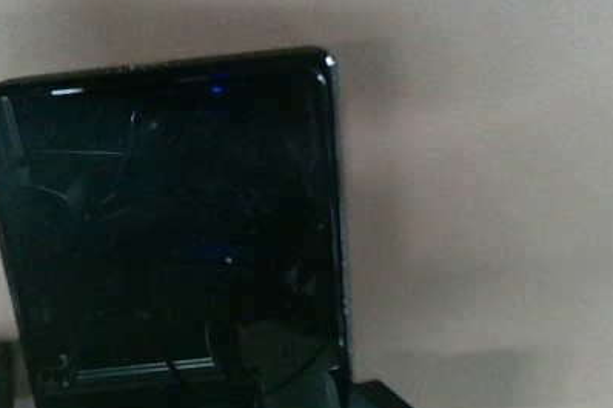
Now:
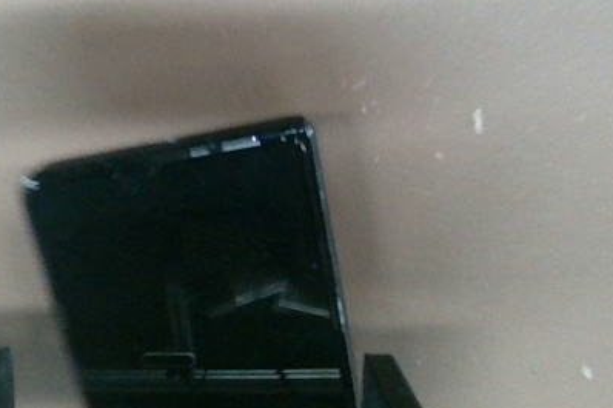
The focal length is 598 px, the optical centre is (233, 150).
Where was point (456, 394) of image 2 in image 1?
out of view
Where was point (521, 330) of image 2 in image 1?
out of view
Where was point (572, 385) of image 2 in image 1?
out of view
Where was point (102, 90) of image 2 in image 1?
out of view
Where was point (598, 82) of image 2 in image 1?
out of view
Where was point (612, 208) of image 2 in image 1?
out of view
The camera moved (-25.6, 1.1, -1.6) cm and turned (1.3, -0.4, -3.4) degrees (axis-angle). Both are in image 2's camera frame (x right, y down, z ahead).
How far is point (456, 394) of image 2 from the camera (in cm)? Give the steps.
In image 1: out of view, so can't triangulate
Depth ≈ 16.8 cm
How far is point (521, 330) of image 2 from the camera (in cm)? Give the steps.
In image 1: out of view, so can't triangulate
Depth ≈ 16.1 cm
